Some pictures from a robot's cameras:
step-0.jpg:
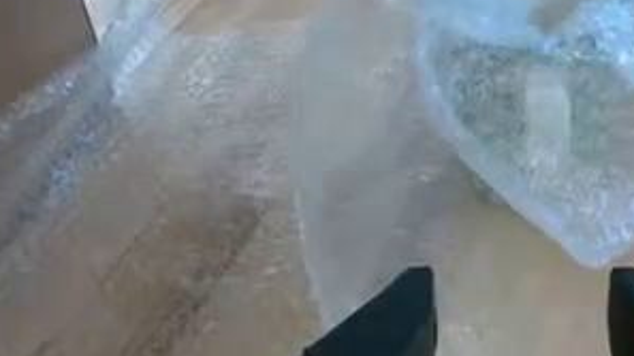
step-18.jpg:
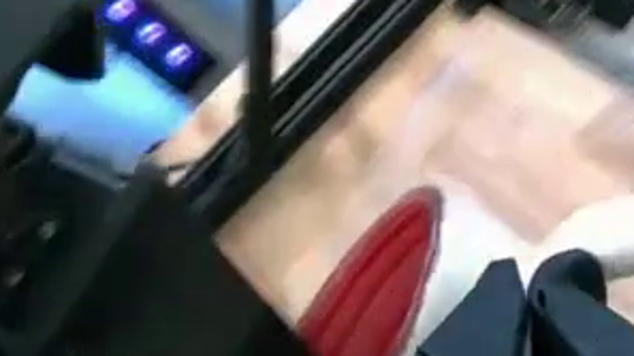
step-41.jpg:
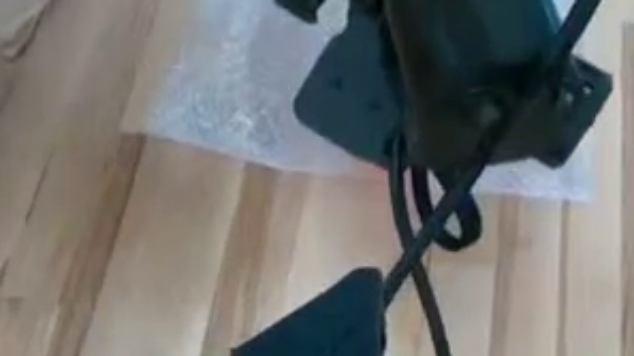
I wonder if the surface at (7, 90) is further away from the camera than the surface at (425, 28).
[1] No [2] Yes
[2] Yes
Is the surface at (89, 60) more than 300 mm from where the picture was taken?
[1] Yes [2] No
[1] Yes
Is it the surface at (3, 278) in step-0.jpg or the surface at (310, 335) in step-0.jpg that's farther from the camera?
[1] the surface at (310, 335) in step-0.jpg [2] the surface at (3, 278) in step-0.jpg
[2] the surface at (3, 278) in step-0.jpg
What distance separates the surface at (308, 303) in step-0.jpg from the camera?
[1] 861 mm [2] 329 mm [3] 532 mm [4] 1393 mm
[2] 329 mm
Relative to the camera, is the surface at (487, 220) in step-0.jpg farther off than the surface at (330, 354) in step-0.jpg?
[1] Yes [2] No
[1] Yes
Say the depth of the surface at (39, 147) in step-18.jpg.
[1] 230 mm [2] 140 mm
[2] 140 mm
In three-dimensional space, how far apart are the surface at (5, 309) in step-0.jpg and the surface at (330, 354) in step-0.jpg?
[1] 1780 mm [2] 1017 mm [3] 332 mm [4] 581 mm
[3] 332 mm
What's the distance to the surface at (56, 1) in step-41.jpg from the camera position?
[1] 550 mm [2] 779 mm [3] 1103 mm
[1] 550 mm
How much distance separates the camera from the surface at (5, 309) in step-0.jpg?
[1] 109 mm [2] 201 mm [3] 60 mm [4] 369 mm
[4] 369 mm
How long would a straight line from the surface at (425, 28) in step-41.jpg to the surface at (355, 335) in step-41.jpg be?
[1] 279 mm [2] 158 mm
[2] 158 mm
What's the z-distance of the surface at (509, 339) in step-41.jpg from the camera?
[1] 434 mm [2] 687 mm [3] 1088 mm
[1] 434 mm
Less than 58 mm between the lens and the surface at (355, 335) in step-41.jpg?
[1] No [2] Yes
[1] No
